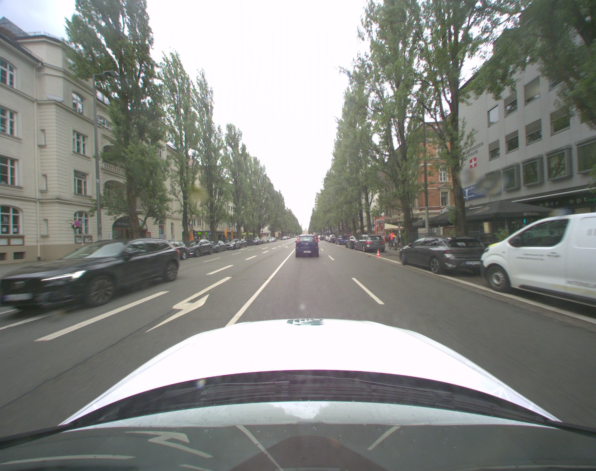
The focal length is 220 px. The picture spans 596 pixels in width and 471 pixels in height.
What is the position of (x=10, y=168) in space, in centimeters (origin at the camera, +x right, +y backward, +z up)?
(-2641, -2016, 587)

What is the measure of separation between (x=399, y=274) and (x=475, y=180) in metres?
20.9

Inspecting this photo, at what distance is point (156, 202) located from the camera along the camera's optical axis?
2073 cm

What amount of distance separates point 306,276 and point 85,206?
2655cm

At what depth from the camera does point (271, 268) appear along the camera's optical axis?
10496 mm

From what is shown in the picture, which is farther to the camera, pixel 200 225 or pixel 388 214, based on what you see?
pixel 200 225

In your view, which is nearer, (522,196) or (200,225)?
(522,196)

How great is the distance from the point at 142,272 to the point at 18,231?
22255 millimetres

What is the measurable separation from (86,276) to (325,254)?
14.5 metres

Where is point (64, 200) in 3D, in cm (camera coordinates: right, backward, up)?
(-2188, -2053, 309)

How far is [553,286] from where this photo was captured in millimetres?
4414

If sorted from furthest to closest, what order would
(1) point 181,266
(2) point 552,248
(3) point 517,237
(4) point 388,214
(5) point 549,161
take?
(4) point 388,214 > (5) point 549,161 > (1) point 181,266 > (3) point 517,237 > (2) point 552,248

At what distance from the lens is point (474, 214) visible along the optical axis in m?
14.5

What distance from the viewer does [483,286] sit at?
627 cm

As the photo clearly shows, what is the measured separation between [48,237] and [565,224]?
31909 millimetres

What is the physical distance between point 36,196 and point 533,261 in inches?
1267

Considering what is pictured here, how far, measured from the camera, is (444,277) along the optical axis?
25.1 feet

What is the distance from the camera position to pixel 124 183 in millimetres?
22698

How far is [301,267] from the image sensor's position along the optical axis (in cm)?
1064

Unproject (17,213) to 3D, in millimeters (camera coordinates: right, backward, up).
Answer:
(-25666, -20076, 1839)

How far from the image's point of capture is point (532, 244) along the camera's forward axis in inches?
190

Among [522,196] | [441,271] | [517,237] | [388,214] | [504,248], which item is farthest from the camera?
[388,214]

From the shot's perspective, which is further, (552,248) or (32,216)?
(32,216)
